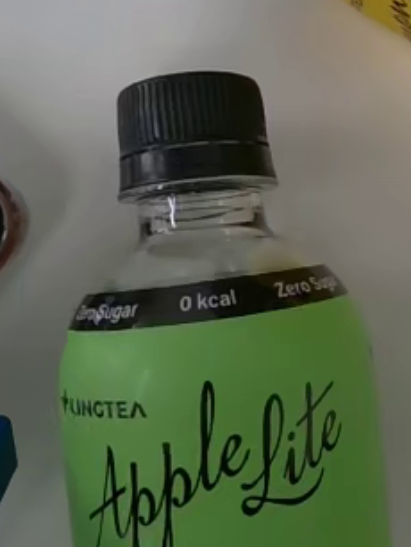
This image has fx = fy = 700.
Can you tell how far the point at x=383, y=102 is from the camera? 17.4 cm
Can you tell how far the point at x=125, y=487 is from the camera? 12.0 cm
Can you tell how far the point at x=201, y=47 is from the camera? 17.7 cm
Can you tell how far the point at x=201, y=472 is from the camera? 11.5 cm
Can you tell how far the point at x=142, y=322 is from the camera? 12.0 cm
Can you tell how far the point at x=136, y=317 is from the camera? 12.1 cm
